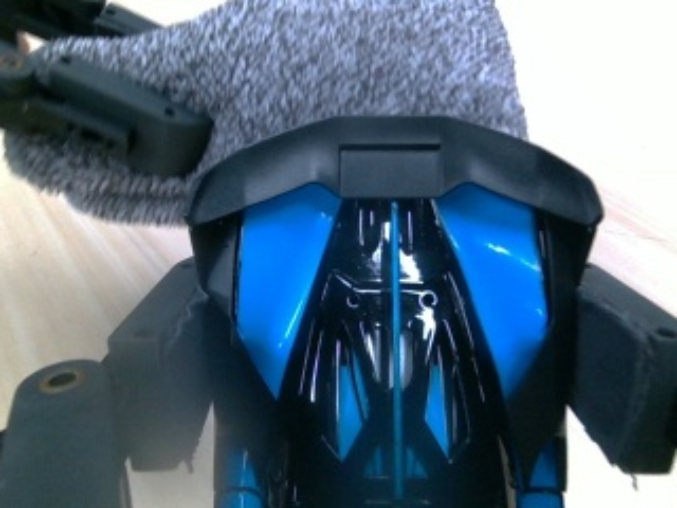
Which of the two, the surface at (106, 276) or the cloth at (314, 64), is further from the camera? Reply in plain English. Checking the surface at (106, 276) against the cloth at (314, 64), the farther from the camera turns out to be the surface at (106, 276).
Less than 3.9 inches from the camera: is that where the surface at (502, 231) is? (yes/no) Yes.
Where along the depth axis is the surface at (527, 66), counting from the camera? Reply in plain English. The z-distance from the camera to the surface at (527, 66) is 11.2 inches.
